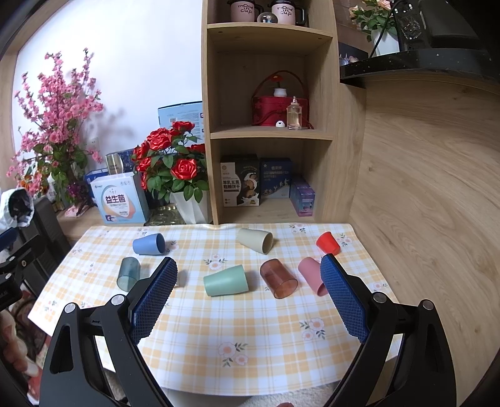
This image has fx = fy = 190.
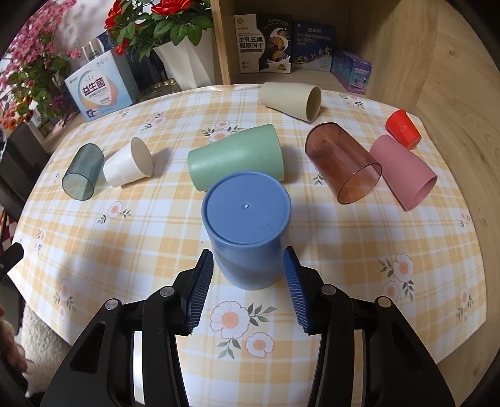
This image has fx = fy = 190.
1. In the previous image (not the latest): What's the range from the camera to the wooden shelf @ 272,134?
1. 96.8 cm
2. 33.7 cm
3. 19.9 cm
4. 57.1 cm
4
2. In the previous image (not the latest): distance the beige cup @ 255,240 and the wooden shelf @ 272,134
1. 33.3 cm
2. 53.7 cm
1
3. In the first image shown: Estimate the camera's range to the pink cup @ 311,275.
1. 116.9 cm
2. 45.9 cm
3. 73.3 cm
2
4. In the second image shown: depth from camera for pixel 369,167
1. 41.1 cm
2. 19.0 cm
2
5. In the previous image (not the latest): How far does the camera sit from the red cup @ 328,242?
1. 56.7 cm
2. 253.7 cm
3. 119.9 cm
1
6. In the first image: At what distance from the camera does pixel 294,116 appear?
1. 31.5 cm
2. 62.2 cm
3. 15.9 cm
2
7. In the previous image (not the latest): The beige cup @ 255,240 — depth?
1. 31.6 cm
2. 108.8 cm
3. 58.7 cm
3
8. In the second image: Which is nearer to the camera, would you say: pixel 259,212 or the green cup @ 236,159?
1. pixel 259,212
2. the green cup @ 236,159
1
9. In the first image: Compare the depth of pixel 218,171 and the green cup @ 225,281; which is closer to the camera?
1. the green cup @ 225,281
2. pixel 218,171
1
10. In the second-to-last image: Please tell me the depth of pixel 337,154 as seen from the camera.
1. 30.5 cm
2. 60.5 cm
2
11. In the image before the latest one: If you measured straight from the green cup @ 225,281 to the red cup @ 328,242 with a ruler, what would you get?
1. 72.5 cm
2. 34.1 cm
2
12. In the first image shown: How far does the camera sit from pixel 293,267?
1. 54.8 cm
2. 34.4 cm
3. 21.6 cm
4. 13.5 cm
1
